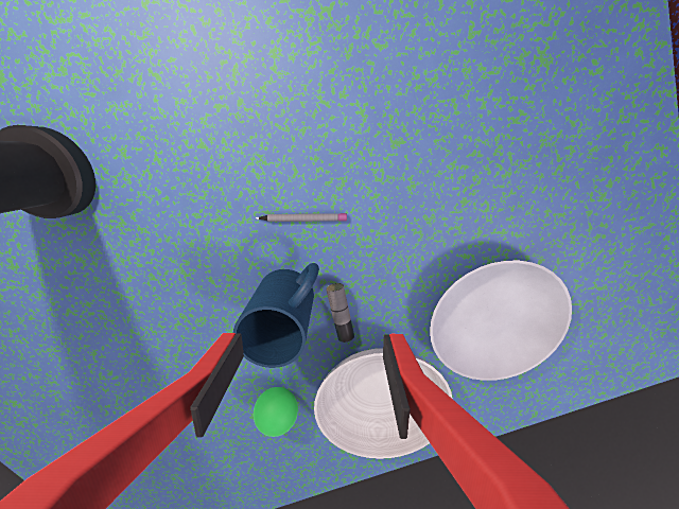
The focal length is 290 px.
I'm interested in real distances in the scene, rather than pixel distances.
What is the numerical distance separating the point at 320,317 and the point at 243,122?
23.4 centimetres

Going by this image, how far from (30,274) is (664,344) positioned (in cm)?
79.2

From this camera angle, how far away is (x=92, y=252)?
332 millimetres

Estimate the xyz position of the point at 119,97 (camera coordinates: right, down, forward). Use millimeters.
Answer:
(-213, -152, 278)

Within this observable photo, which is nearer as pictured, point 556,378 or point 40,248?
point 40,248

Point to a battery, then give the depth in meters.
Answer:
(341, 312), 0.333 meters

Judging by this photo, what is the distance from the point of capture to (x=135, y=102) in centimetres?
27.9

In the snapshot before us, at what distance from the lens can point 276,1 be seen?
25.2 centimetres

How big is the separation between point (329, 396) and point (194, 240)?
25.6cm

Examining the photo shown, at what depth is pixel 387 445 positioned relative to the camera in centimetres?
38.4

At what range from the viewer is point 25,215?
31.7 centimetres

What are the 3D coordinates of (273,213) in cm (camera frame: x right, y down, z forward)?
(-7.3, -4.5, 31.5)

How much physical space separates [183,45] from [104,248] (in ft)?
0.768

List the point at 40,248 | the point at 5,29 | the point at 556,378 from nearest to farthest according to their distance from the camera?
1. the point at 5,29
2. the point at 40,248
3. the point at 556,378

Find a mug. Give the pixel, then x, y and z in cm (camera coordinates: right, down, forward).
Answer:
(274,328), at (-7.5, 8.5, 33.2)

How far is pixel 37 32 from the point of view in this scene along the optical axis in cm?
26.1

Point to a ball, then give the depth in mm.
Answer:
(275, 411), 348 mm

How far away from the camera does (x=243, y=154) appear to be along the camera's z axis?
295 millimetres

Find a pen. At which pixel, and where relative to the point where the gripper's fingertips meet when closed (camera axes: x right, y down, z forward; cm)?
(305, 217), offset (-2.8, -7.1, 20.8)

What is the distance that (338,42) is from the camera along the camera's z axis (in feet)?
0.861

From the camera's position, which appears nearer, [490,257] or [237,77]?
[237,77]

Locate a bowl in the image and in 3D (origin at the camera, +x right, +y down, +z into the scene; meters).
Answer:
(501,320), at (0.200, 0.082, 0.355)
